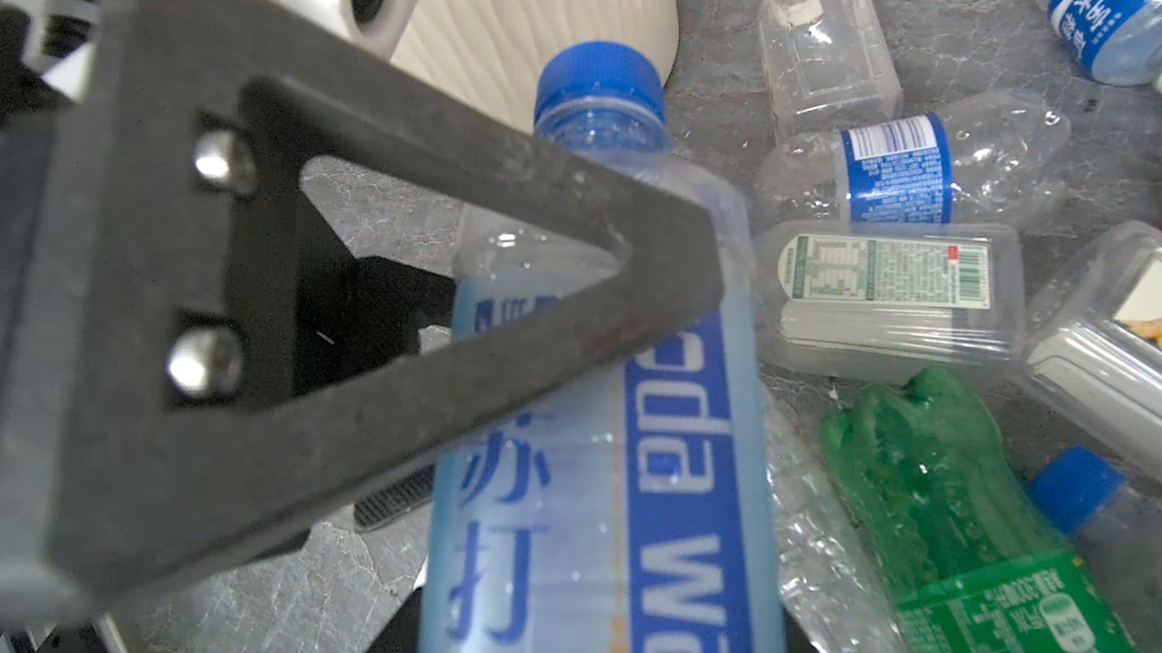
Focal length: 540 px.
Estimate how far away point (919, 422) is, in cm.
19.5
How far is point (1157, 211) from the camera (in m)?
0.252
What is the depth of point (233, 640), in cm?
31.0
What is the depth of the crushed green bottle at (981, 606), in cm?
16.6
